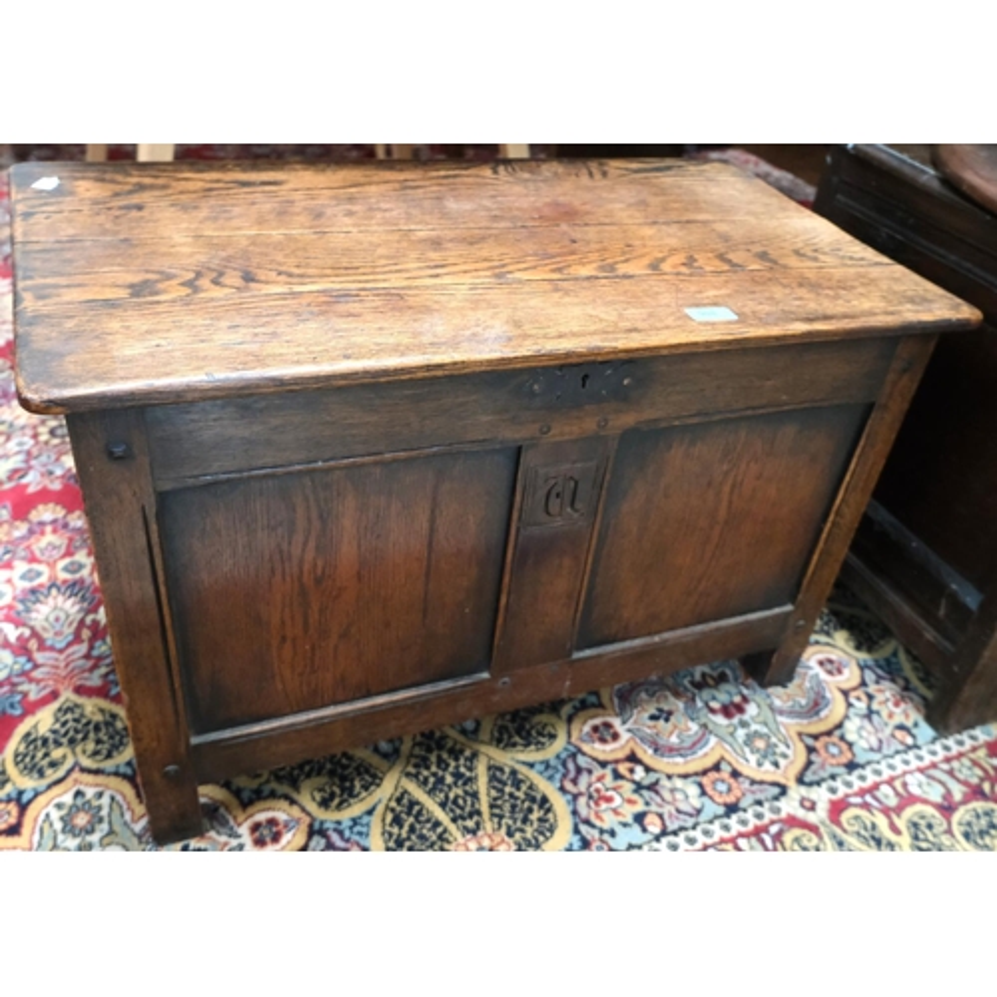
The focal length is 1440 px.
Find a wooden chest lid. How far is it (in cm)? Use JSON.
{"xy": [419, 272], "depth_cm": 128.3}
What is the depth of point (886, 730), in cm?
162.6
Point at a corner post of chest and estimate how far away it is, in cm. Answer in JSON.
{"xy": [138, 609], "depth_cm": 122.0}
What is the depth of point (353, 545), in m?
1.28
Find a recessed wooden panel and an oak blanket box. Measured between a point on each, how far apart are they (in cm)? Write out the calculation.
Recessed wooden panel: at (333, 581), depth ≈ 129.6 cm
Oak blanket box: at (451, 431), depth ≈ 123.3 cm
Difference across the image ≈ 17.0 cm
Depth difference = 129.6 - 123.3 = 6.3 cm
Total distance = √(difference across the image² + depth difference²) = √(17.0² + 6.3²) = 18.1 cm
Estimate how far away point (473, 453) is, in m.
1.27
